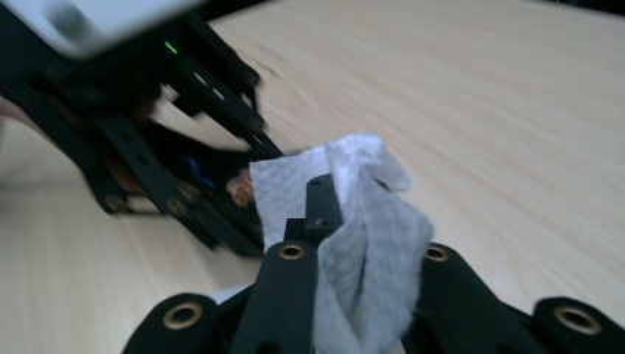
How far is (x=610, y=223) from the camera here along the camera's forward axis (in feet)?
0.604

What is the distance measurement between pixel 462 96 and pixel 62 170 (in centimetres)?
34.8

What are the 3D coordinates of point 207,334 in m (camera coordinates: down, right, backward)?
(0.025, -0.017, -0.051)

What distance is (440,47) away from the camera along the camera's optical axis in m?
0.345

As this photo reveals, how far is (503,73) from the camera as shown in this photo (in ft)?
0.985

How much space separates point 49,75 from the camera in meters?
0.111

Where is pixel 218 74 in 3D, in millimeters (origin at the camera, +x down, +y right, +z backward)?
(-51, -46, -158)

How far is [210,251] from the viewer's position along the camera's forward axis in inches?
7.84

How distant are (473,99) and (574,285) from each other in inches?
6.61

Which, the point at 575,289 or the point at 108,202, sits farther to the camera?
the point at 575,289

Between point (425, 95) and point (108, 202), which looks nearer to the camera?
point (108, 202)

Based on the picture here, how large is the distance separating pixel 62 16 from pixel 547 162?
0.267 meters

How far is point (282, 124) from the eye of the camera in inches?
11.04

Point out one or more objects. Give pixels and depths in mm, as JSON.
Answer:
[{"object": "crumpled white wipe", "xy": [361, 236], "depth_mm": 80}]

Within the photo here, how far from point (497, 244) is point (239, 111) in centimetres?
16.0

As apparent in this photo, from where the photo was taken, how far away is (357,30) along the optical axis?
0.398 m

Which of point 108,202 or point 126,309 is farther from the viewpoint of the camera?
point 126,309

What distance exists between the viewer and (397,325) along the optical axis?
0.063 m
